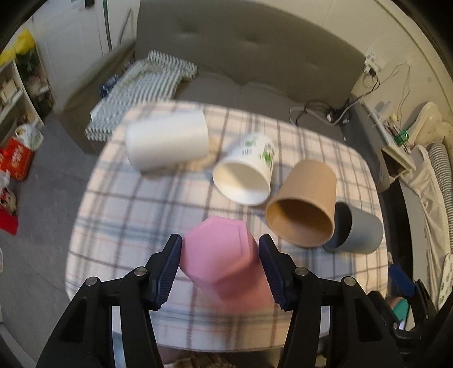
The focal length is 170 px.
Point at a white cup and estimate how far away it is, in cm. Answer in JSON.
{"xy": [241, 177], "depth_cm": 20.6}
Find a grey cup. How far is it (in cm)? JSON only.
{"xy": [359, 231], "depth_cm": 16.9}
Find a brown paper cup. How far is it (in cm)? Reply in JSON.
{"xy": [301, 212], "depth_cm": 23.4}
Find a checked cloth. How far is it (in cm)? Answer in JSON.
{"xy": [129, 212], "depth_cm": 20.0}
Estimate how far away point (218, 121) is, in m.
0.290
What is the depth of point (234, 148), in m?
0.207
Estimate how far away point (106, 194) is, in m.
0.203
